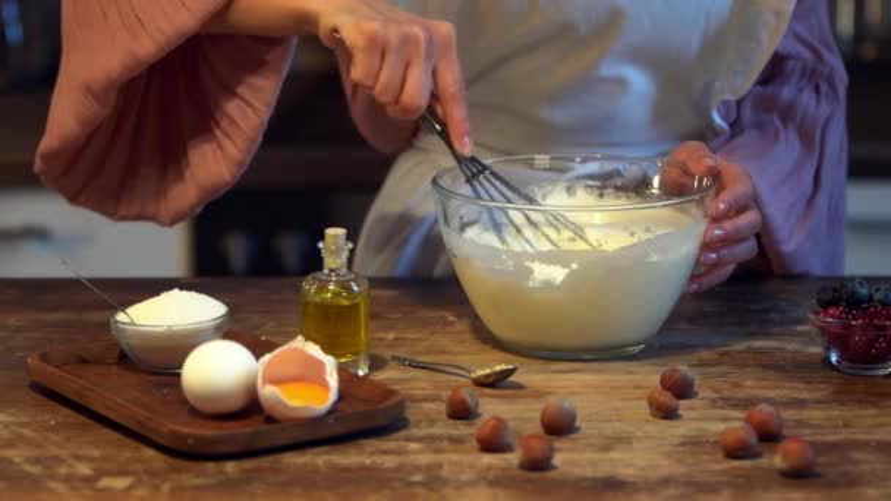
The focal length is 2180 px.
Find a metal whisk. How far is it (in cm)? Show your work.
Position in the image: (503, 192)
Edges: (421, 122), (592, 246)
Size in the image = √((592 − 421)² + (246 − 122)²) = 211 px
Real size ≈ 15.8 cm
Distance = focal length × real size ÷ size in the image = 2180 × 15.8 ÷ 211 = 163.2 cm
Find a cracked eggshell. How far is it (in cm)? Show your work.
Position in the image: (292, 372)
Edges: (260, 402), (331, 356)
Size in the image = √((331 − 260)² + (402 − 356)²) = 85 px
Real size ≈ 5.4 cm
Distance = focal length × real size ÷ size in the image = 2180 × 5.4 ÷ 85 = 138.5 cm
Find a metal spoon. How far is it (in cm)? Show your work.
Position in the image: (462, 371)
Edges: (390, 359), (516, 371)
Size in the image = √((516 − 390)² + (371 − 359)²) = 127 px
Real size ≈ 8.6 cm
Distance = focal length × real size ÷ size in the image = 2180 × 8.6 ÷ 127 = 147.6 cm
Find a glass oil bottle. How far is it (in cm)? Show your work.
Position in the image: (337, 305)
Edges: (327, 229), (348, 369)
Size in the image = √((348 − 327)² + (369 − 229)²) = 142 px
Real size ≈ 9.9 cm
Distance = focal length × real size ÷ size in the image = 2180 × 9.9 ÷ 142 = 152.0 cm
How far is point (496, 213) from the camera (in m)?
1.548
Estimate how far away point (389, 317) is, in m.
1.675
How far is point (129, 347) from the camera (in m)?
1.479
